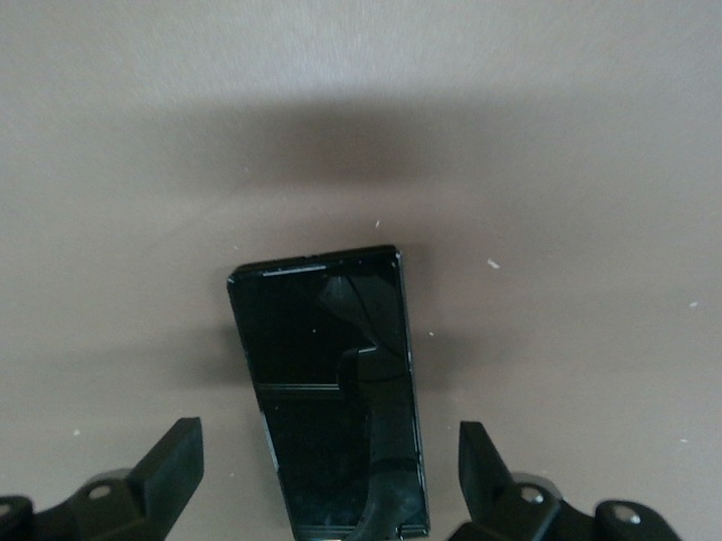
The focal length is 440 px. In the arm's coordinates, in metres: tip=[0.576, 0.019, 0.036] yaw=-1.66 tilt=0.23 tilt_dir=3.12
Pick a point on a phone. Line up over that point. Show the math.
Phone: at (322, 321)
Going straight down, the gripper lands at: (337, 383)
Offset right in the image ≈ -0.006 m
Offset up in the image ≈ 0.031 m
Image right, in the arm's axes = (cos(yaw), sin(yaw)) = (cos(-1.66), sin(-1.66)) = (-0.089, -0.996)
Image up, in the arm's axes = (-sin(yaw), cos(yaw)) = (0.996, -0.089)
Move = offset right × image right + offset up × image up = -0.006 × (-0.089, -0.996) + 0.031 × (0.996, -0.089) = (0.031, 0.003) m
Target = tip + move = (0.576, 0.019) + (0.031, 0.003) = (0.607, 0.022) m
Length of the move = √(0.031² + 0.003²) = 0.031 m
Already lined up (within 0.02 m)? 0.031 ≥ 0.02, so no
